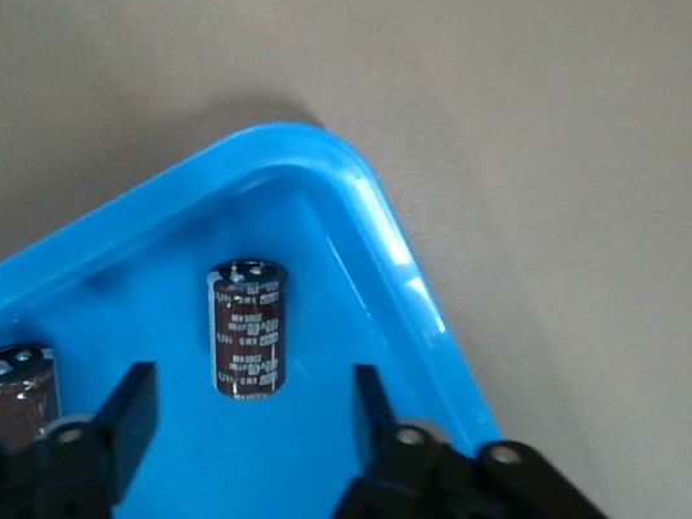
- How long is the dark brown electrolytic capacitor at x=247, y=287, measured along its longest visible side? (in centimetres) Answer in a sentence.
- From one end to the other, the dark brown electrolytic capacitor at x=247, y=287 is roughly 4.9cm.
